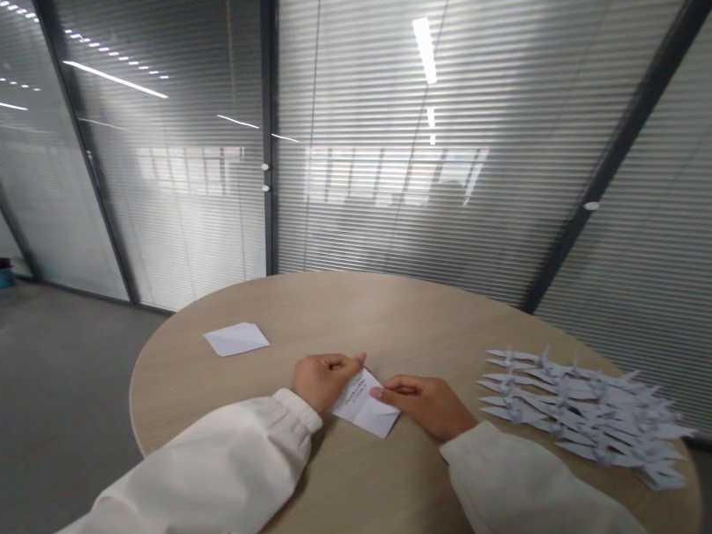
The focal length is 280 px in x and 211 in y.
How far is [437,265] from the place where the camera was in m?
1.208

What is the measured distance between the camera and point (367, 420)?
0.323 m

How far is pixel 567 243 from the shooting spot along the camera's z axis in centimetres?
105.2

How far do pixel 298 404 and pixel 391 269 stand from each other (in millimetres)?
1000

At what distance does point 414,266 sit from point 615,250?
2.020 ft

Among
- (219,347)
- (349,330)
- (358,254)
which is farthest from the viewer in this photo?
(358,254)

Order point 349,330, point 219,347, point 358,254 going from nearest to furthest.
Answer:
point 219,347, point 349,330, point 358,254

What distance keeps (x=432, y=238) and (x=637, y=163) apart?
600mm

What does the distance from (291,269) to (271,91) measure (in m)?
0.926

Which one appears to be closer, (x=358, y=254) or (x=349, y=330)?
(x=349, y=330)

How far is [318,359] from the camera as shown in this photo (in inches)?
12.74

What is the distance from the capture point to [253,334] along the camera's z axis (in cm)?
49.8

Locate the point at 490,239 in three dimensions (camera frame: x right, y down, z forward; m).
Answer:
(0.504, -0.134, 1.177)

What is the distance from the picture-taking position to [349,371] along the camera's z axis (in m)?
0.328

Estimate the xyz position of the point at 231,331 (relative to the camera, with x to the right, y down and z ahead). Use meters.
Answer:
(-0.238, 0.163, 0.495)

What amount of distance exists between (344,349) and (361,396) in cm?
16.3

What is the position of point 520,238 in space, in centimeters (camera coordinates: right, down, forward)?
(60.4, -13.6, 116.5)

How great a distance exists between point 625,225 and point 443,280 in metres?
0.568

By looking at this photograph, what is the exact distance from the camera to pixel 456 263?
1191 millimetres

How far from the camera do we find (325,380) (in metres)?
0.304

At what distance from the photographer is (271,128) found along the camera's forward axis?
1.097 metres

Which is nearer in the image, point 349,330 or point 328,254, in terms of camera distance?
point 349,330
